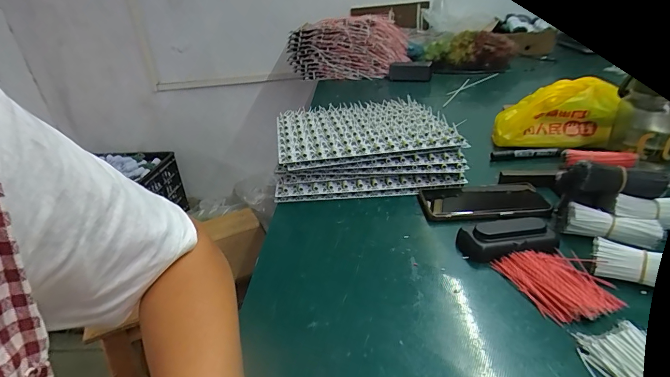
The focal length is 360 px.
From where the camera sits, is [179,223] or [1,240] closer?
[1,240]

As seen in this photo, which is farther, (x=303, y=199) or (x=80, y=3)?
(x=80, y=3)

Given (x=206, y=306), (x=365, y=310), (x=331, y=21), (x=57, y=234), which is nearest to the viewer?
(x=57, y=234)

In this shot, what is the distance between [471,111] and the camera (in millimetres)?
998

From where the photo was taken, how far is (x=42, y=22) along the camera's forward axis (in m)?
1.413

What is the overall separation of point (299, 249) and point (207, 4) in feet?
4.217

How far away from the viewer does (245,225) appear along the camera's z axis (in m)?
0.908

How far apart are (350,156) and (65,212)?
39.0 cm

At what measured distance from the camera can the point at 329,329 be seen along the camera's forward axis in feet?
1.114

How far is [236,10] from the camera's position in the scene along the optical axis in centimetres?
132.8

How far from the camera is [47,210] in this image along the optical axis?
0.207 m

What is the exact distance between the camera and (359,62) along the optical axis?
48.43 inches

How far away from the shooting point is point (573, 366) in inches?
11.62

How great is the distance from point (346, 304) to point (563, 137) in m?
0.500

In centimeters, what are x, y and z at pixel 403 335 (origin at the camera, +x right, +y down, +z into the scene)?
(6.2, 13.4, 33.2)

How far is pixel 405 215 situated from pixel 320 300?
0.190 meters

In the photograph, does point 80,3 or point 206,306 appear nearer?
point 206,306

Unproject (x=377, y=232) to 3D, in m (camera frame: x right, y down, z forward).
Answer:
(0.055, 0.057, 0.470)

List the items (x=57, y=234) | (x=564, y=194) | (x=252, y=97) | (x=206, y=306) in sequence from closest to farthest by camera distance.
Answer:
(x=57, y=234)
(x=206, y=306)
(x=564, y=194)
(x=252, y=97)

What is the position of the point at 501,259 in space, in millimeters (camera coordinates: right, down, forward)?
(184, 79, 401)

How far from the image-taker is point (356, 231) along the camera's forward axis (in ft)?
1.557

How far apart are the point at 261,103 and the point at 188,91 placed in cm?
34.5

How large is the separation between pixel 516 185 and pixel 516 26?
3.260ft
